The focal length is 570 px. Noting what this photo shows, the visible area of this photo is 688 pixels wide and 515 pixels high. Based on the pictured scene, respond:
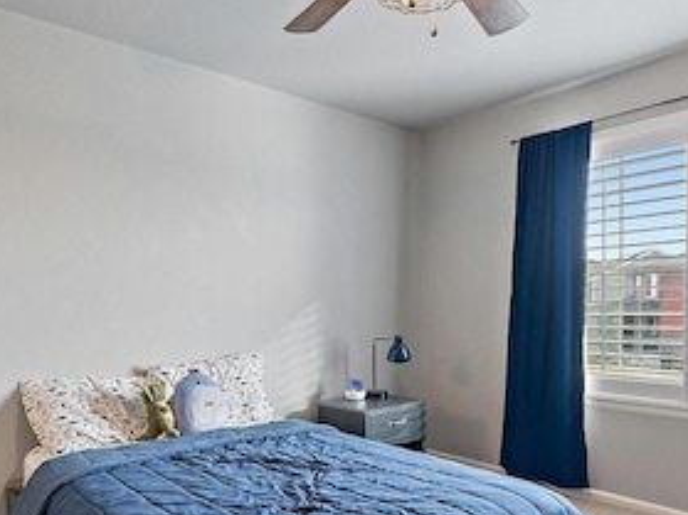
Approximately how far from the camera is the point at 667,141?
323cm

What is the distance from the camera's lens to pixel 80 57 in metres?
2.93

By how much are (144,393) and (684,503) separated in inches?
112

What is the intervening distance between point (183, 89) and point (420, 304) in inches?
88.4

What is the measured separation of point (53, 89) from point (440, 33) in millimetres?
1884

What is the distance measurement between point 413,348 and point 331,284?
0.90 m

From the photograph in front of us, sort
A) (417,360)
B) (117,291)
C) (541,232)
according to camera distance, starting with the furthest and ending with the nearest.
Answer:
(417,360), (541,232), (117,291)

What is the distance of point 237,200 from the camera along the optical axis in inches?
136

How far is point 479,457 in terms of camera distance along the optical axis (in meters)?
3.85

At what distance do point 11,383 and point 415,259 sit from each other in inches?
112

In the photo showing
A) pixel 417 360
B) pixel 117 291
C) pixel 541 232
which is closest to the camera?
pixel 117 291

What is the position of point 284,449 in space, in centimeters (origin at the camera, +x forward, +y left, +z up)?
(233, 25, -83)

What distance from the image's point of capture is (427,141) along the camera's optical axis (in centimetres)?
450

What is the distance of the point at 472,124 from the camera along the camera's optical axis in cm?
418

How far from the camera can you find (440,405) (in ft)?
13.6

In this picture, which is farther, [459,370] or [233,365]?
[459,370]

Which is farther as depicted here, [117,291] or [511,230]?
[511,230]

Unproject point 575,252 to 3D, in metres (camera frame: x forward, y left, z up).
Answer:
(3.45, -1.39, 0.00)

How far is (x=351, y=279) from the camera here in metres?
4.04

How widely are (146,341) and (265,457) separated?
1.14m

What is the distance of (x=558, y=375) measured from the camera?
3.38 m

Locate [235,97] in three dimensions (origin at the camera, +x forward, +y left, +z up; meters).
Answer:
(3.49, 0.64, 0.90)

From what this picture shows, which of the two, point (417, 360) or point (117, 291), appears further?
point (417, 360)
